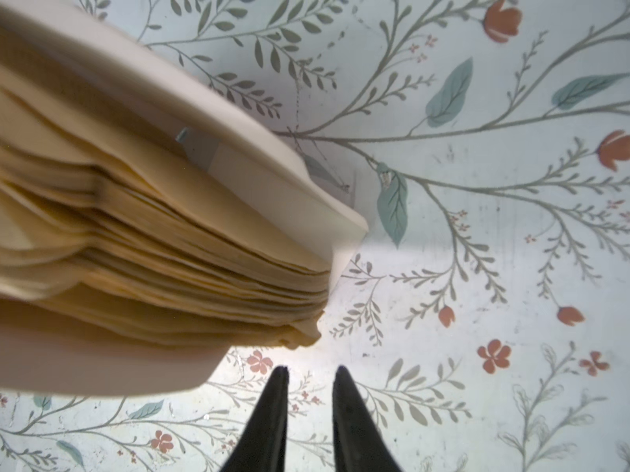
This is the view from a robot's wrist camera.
**Please report the distance between the lens and point <597, 400>. Give it in centimetres.**
13.8

**Quick one: depth of point <551, 406> in centimetres?**
14.1

**If I'm looking through this camera, how far away is point <555, 453> in centimetres?**
14.5

**How far apart, point to point, are point <555, 453> and point <454, 317> in centimetres?**
8.7

